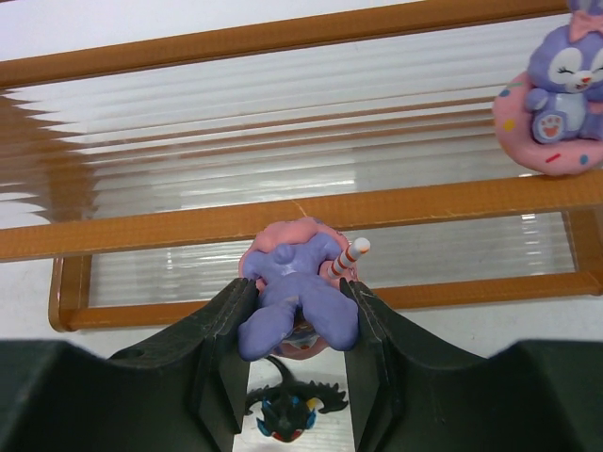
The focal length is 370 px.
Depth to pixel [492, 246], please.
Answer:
Roughly 34.1 centimeters
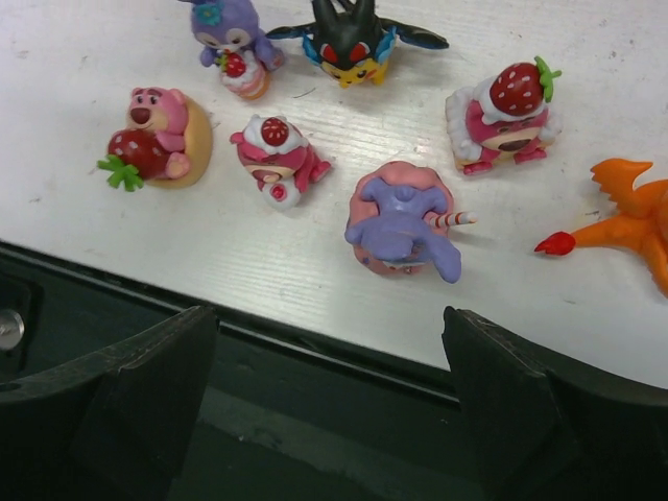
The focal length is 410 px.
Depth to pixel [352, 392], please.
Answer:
Roughly 25.1 centimeters
